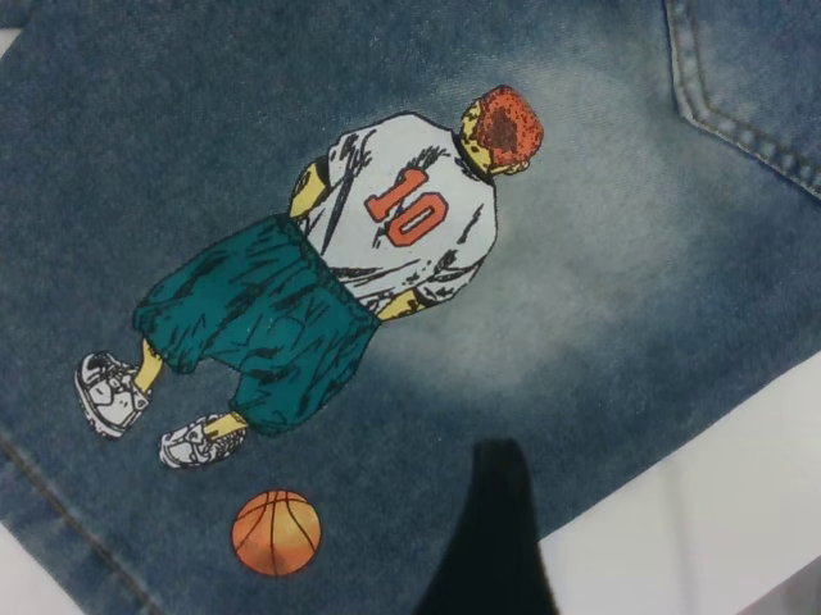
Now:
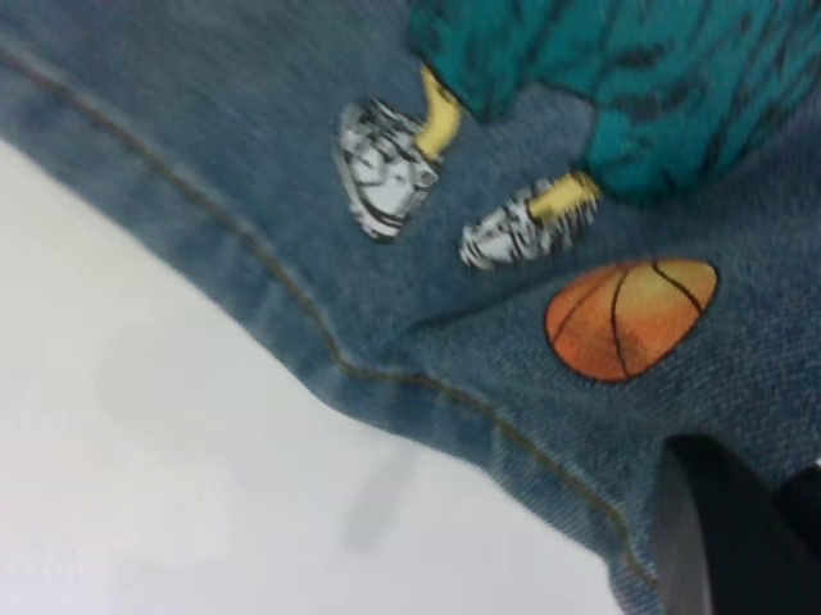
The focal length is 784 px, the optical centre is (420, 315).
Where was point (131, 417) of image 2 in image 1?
out of view
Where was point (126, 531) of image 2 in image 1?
out of view
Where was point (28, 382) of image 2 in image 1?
out of view
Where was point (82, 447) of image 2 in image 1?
out of view
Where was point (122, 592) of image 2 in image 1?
out of view
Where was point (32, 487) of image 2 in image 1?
out of view
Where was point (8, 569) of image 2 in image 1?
out of view
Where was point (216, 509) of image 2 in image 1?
out of view
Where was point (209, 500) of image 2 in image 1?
out of view
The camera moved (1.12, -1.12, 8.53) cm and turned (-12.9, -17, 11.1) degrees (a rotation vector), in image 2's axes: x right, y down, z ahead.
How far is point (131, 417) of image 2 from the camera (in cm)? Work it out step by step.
In image 1: out of view, so can't triangulate
Depth by eye ~ 22.2 cm
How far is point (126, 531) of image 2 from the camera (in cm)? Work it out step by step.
In image 1: out of view, so can't triangulate
Depth by eye ~ 23.1 cm
